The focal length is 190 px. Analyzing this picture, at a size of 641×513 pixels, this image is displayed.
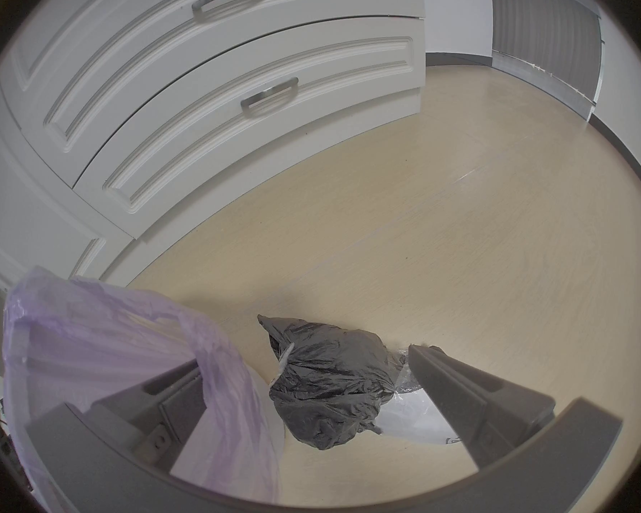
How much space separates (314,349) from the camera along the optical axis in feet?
0.43

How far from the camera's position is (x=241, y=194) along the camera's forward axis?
0.39 meters

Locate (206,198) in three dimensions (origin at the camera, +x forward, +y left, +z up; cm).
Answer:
(34.9, 24.1, 12.2)

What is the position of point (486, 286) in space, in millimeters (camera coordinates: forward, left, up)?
(191, -215, -38)

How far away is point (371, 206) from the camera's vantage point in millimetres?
292

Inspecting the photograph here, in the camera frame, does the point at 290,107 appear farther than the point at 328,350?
Yes

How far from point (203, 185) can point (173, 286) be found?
8.49 inches

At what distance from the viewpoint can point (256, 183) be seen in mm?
386

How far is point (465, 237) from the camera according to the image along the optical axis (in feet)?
0.75

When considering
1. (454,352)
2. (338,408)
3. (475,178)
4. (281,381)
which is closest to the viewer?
(338,408)

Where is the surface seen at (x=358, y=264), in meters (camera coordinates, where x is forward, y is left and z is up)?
(0.251, -0.052, -0.010)

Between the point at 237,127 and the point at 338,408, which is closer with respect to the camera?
the point at 338,408

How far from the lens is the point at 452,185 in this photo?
274 mm

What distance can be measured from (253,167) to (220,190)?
3.38 inches

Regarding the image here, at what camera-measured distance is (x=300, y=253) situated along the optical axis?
0.28 meters

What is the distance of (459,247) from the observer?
0.22 metres

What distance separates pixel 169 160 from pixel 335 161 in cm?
32.4

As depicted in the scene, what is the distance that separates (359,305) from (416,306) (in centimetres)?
7.1

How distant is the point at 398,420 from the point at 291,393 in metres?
0.09

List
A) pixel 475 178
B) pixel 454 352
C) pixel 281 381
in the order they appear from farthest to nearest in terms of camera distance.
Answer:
pixel 475 178 > pixel 454 352 > pixel 281 381

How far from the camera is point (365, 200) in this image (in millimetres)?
301

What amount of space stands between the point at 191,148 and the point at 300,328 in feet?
1.13

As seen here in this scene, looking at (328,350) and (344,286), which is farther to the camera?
(344,286)
